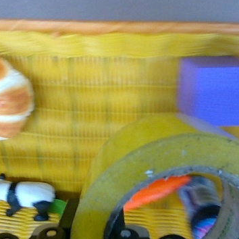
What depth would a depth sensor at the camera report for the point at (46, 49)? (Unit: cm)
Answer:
28.6
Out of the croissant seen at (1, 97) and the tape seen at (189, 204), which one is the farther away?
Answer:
tape
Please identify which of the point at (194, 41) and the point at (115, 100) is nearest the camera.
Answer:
point at (194, 41)
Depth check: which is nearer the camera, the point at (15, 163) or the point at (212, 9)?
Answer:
point at (212, 9)
